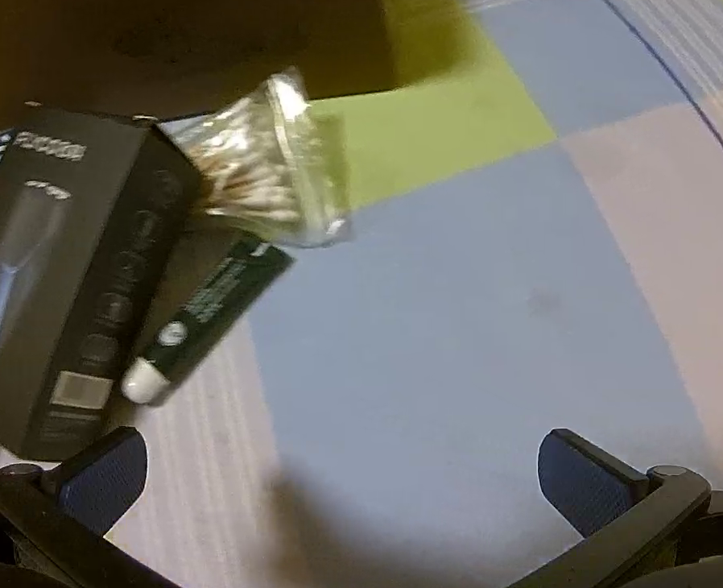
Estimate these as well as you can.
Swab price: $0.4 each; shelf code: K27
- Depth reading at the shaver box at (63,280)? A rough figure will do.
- 189 mm or so.
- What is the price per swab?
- The price is $0.4 per swab.
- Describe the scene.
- A dark printed box, a green tube with a white cap and a clear bag of cotton swabs lie on a checked cloth in blue, green and pale pink. A larger brown object is partly visible at the top, and two gripper fingers show at the bottom.
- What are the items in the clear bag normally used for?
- Cleaning or applying ointment
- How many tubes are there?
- One
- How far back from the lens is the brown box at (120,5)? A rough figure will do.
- Maybe 214 mm.
